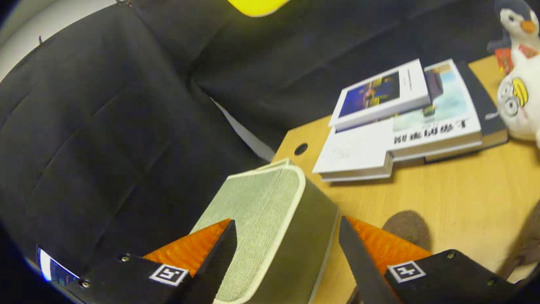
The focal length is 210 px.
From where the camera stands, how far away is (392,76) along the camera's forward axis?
41.4 centimetres

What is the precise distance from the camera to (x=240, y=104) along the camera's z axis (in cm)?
102.6

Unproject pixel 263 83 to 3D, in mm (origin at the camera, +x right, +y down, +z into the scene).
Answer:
(-30, -327, 858)

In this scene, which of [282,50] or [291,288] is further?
[282,50]

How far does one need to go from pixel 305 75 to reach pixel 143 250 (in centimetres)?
110.7

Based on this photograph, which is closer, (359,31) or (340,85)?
(359,31)

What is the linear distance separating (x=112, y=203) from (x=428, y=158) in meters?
1.094

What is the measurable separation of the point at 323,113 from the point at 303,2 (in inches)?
19.20

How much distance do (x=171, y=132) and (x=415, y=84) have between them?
1.004 m

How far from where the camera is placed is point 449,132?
9.33 inches

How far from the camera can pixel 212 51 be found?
0.846 metres

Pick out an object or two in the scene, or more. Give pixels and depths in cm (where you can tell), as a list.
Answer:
- grey-green fabric storage box [264, 219]
- brown shoe [411, 225]
- wooden table [452, 192]: 23.6 cm
- plush penguin [520, 27]

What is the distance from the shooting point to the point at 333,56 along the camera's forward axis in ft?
2.032

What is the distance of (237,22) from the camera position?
67.2 cm

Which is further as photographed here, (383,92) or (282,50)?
(282,50)

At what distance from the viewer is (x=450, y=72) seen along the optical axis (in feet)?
0.986

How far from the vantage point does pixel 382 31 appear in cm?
46.9

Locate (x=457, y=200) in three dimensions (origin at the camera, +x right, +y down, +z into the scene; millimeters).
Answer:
(275, 93, 220)
